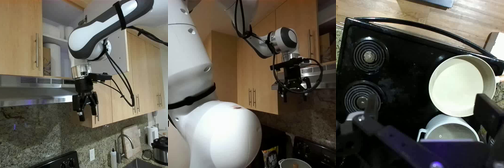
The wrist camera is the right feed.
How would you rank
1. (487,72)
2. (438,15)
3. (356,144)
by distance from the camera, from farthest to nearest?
(438,15) → (487,72) → (356,144)

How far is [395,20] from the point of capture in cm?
85.0

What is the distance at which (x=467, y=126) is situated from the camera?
801 millimetres

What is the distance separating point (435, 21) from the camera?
1614 millimetres

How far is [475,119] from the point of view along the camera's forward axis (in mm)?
905

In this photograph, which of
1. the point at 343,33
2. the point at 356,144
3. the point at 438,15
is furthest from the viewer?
the point at 438,15

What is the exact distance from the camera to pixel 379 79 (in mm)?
833

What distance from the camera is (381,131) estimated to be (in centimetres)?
9.3

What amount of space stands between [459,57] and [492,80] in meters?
0.169

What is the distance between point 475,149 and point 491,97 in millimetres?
780

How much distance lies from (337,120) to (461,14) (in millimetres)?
1317

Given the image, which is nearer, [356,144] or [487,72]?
[356,144]

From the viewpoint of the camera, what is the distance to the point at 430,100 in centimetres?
87.5

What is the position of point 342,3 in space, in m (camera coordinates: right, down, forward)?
(-0.688, -0.721, 1.525)

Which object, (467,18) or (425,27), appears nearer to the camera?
(425,27)

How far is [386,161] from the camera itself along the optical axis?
9.8cm

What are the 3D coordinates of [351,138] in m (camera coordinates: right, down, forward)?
(-0.043, 0.034, 0.108)

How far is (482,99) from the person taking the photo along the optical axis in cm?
15.7

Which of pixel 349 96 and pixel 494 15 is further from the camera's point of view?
pixel 494 15

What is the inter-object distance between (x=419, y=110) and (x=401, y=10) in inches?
41.15

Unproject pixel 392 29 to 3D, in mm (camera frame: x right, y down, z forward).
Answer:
(-122, -245, 794)

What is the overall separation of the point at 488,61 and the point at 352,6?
1286 mm

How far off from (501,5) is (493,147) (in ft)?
5.841
